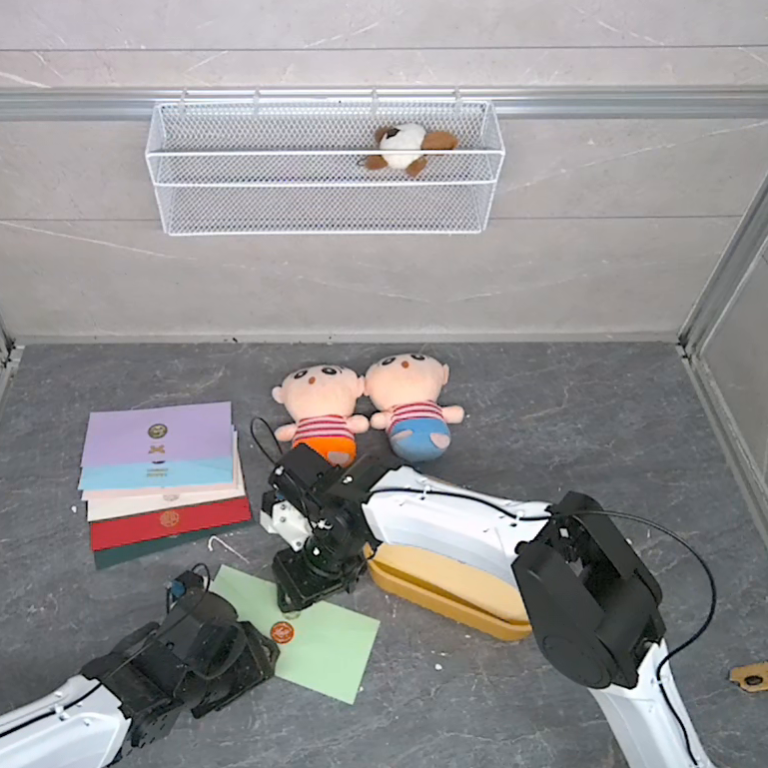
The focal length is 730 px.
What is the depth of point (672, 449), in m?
1.090
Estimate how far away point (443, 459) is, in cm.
105.6
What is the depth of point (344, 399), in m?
1.057
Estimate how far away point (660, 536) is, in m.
0.992
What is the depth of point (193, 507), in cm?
100.1
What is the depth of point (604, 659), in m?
0.541
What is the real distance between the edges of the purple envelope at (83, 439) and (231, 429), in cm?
22.3
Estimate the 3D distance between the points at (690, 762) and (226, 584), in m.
0.552
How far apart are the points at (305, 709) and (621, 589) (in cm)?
43.1
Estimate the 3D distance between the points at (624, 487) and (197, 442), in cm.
62.6
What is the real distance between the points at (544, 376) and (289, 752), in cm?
70.4
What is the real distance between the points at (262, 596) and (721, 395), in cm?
84.3
